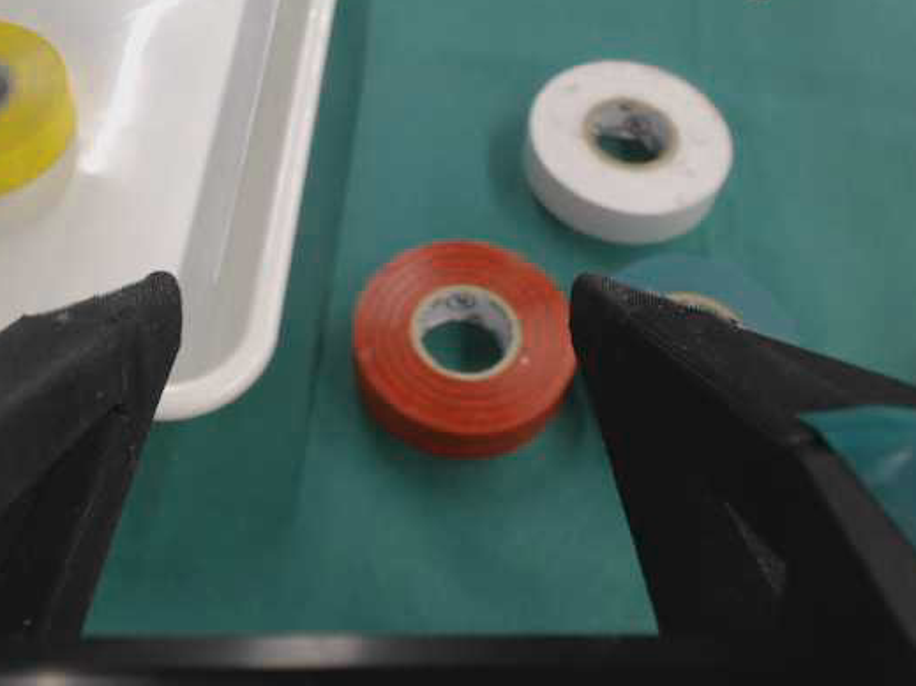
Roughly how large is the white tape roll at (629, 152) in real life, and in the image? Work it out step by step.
Real size ~ 7.4 cm
Edges: (530, 121), (723, 185)
Size in pixels = sqrt((723 - 530)**2 + (185 - 121)**2) = 203 px
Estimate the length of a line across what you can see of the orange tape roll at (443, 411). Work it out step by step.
Real size ~ 7.6 cm
Edges: (447, 242), (479, 458)
Size in pixels = sqrt((479 - 447)**2 + (458 - 242)**2) = 218 px
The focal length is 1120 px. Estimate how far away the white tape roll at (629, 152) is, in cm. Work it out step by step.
Depth = focal length * real size / size in pixels = 1120 * 7.4 / 203 = 40.8 cm
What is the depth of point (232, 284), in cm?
38.2
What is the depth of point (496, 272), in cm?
38.1
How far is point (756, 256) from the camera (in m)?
0.415
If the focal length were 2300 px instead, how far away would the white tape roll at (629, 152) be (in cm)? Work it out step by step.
Depth = focal length * real size / size in pixels = 2300 * 7.4 / 203 = 83.8 cm
